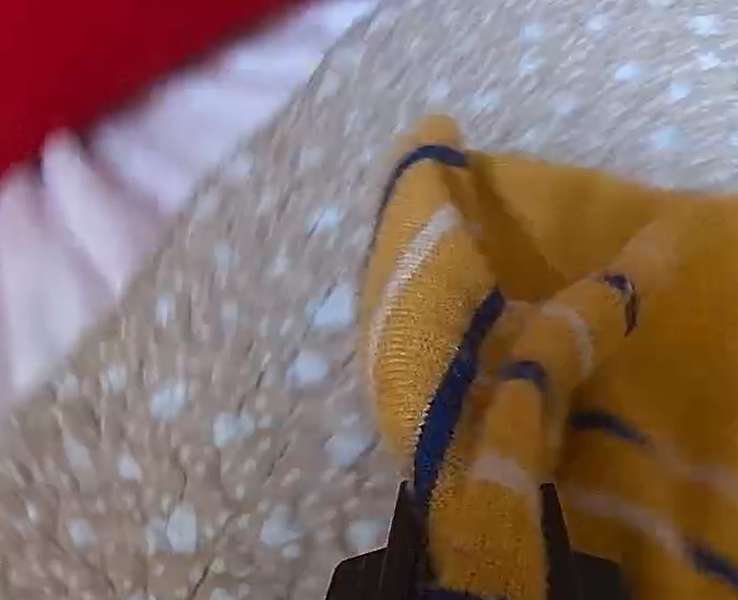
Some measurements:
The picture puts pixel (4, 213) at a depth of 31.9 centimeters.
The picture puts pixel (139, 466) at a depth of 20.7 centimeters.
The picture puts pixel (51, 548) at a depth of 19.2 centimeters.
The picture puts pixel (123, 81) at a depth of 38.1 centimeters.
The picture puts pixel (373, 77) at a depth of 32.2 centimeters.
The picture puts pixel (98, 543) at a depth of 19.1 centimeters.
